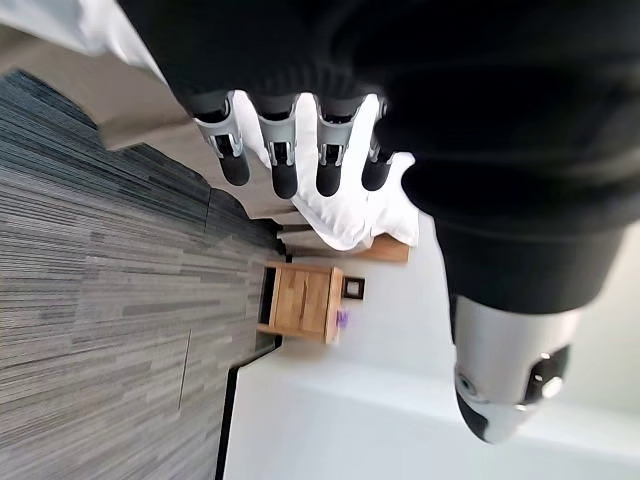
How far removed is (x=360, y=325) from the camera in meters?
1.690

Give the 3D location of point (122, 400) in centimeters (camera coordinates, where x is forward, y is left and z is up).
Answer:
(81.9, 53.6, -37.6)

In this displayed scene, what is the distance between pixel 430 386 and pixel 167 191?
1.325m

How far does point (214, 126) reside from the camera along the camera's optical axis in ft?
0.384

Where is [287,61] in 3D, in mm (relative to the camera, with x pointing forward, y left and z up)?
(65, 8, 41)

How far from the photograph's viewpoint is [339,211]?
0.765 m

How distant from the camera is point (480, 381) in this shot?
0.089 metres

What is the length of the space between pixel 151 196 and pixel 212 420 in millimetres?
904

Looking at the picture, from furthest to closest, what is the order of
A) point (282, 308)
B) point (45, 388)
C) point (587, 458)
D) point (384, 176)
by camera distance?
point (282, 308) → point (587, 458) → point (45, 388) → point (384, 176)

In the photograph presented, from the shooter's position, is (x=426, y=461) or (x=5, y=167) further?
(x=426, y=461)

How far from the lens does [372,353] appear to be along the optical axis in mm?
1657

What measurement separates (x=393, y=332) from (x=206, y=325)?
95.3cm

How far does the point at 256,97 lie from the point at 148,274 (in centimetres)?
91.0

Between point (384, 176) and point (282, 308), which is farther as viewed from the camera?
point (282, 308)

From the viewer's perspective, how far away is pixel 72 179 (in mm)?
639

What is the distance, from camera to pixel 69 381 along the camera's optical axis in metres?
0.677

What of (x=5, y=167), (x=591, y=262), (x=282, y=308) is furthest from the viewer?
(x=282, y=308)

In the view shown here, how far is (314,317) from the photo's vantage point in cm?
151.1

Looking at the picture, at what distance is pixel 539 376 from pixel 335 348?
168.9 cm

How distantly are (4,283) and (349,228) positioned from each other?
0.729 metres

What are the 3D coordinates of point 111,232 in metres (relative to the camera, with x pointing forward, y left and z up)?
(0.739, 0.509, 0.060)

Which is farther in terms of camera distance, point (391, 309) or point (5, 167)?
point (391, 309)

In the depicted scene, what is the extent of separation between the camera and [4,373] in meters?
0.556
